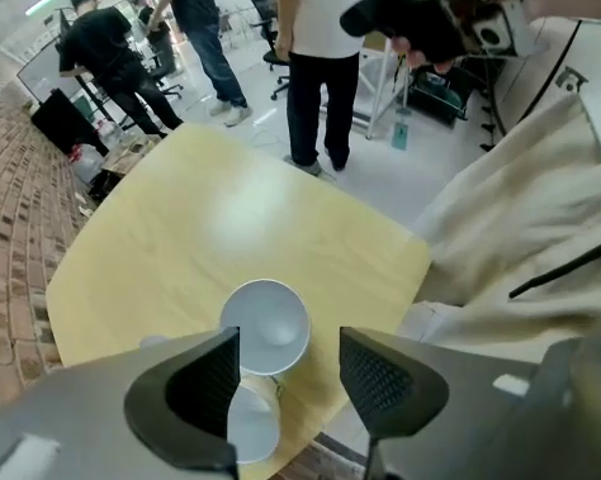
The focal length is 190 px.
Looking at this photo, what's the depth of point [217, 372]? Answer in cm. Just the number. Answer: 6.8
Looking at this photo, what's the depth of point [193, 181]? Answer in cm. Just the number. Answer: 31.1
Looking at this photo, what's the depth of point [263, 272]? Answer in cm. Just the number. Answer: 24.4
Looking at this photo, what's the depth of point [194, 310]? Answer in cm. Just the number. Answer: 22.6
